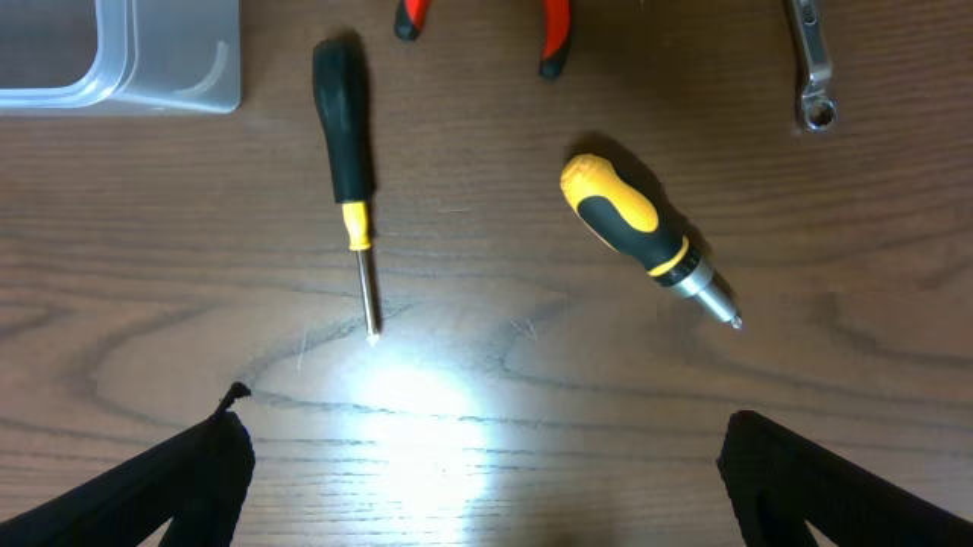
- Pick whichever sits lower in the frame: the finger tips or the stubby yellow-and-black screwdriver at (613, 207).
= the finger tips
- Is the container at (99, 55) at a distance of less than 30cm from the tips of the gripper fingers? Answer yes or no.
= yes
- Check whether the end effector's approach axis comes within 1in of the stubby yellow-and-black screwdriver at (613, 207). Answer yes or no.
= no
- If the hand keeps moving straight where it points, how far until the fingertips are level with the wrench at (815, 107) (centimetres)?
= 17.2
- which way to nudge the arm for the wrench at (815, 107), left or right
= right
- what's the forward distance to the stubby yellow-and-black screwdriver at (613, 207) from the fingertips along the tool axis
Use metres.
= 0.139
